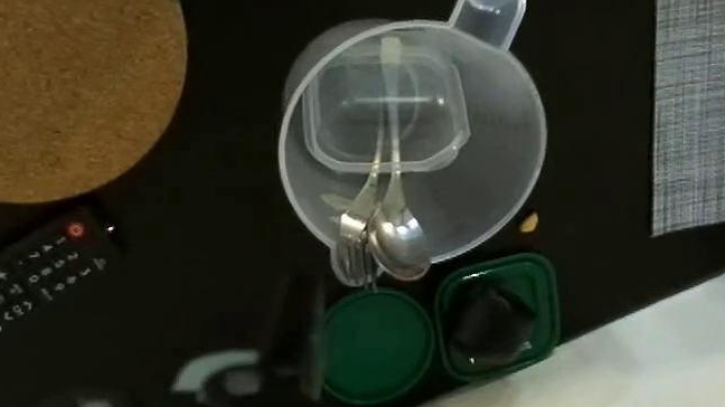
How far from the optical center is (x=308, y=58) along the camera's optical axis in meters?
0.422

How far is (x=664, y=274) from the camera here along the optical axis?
0.604 meters

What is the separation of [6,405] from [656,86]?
1.554 feet

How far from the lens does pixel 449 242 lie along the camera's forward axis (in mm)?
426

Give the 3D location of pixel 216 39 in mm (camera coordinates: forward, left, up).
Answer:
(483, 85, 95)

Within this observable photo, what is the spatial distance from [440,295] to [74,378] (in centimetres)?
24.4

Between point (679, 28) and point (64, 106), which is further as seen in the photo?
point (679, 28)

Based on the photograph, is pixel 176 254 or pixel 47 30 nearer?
pixel 47 30

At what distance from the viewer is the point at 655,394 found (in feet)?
1.781

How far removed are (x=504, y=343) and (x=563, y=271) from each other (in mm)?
86

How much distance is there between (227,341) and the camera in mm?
543

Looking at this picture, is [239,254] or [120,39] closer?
[120,39]

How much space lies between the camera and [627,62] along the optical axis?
543mm

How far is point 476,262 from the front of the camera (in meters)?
0.566

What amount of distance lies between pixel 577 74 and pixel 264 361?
1.503 feet

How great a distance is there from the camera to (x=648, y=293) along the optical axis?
60.6 centimetres

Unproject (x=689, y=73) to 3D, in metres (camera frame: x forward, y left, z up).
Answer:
(0.556, -0.223, 0.089)

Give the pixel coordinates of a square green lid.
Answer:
(538,292)
